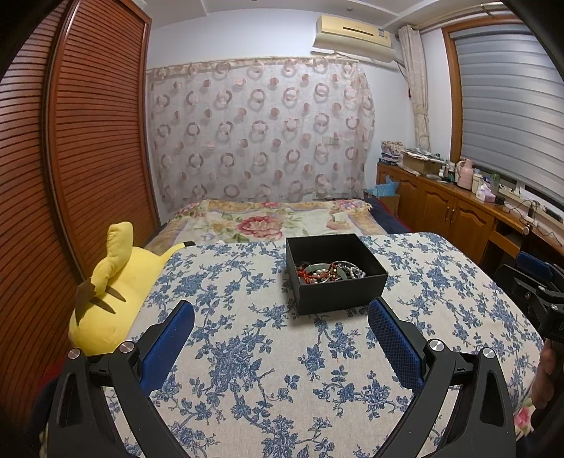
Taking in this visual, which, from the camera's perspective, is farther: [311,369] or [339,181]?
[339,181]

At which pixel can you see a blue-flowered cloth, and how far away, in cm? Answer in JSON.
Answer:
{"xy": [268, 356], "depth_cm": 23.0}

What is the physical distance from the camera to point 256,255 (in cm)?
43.1

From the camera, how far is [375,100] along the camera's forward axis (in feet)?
6.005

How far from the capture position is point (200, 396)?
6.90 inches

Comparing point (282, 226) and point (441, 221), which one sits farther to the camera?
point (441, 221)

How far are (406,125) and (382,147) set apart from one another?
0.455 metres

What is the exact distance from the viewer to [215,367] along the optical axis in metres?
0.212

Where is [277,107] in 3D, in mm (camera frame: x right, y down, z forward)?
(-41, -1276, 1815)

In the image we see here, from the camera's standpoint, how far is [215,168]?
200.8cm

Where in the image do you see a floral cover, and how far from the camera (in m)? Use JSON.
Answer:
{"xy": [268, 222], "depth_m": 1.268}

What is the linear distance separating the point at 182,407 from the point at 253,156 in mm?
2107

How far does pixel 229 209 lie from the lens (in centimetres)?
142.5

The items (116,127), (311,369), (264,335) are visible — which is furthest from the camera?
(116,127)

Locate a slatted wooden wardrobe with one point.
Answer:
(71,159)

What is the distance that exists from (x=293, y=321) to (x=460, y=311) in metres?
0.283

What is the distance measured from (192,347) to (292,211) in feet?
4.051

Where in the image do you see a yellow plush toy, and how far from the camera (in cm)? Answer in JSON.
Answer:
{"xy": [116, 299], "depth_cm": 41.5}

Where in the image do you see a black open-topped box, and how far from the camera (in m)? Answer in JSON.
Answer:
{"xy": [335, 292], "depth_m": 0.273}

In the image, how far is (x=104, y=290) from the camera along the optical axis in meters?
0.393

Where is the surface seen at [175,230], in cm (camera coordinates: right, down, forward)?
(-58.5, -5.1, 109.2)

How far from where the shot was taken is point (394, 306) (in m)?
0.289
